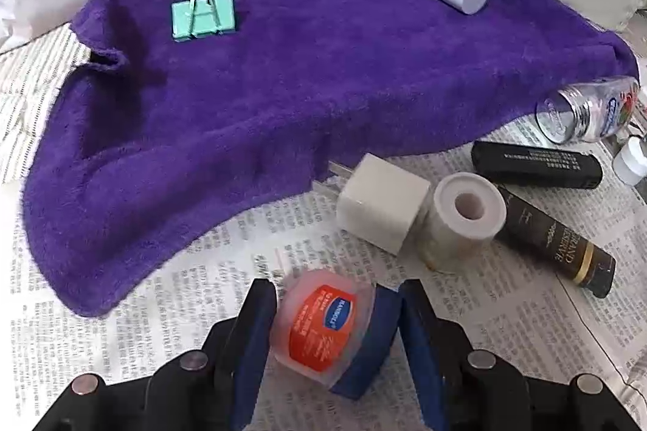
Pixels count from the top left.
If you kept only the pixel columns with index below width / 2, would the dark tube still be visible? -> No
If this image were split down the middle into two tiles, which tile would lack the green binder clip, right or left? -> Right
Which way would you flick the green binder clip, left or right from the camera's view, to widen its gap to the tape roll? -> Left
